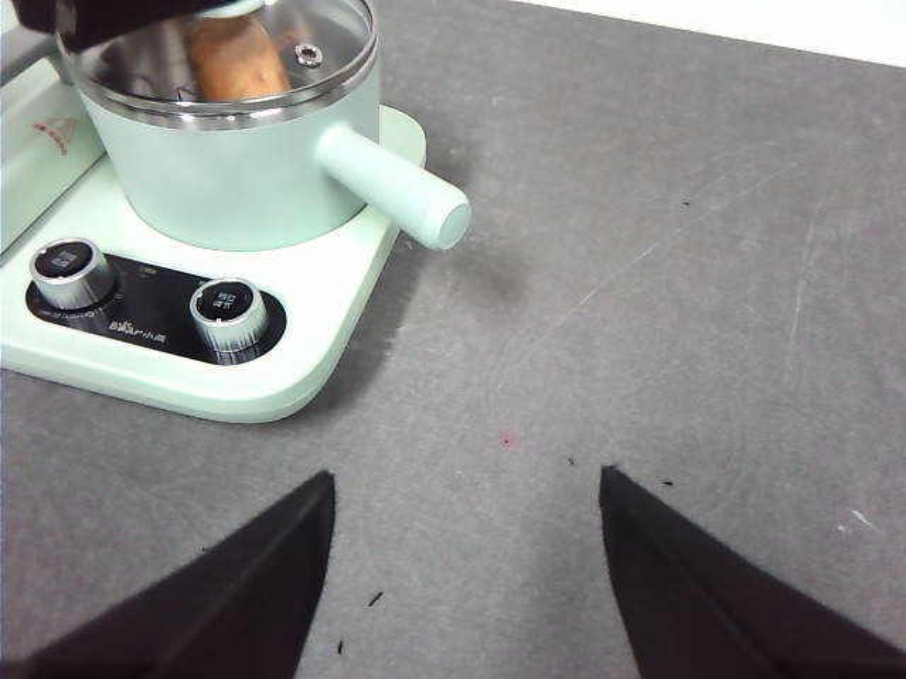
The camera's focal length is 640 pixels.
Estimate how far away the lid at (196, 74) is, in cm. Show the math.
Actual size ≈ 14.3 cm
Edges: (89, 97), (376, 36)
Size in the image = √((376 - 89)² + (97 - 36)²) = 293 px
Depth = focal length × actual size / size in the image = 640 × 14.3 / 293 = 31.2 cm
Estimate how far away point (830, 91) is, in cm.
61.7
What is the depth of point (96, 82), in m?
0.30
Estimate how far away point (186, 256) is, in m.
0.35
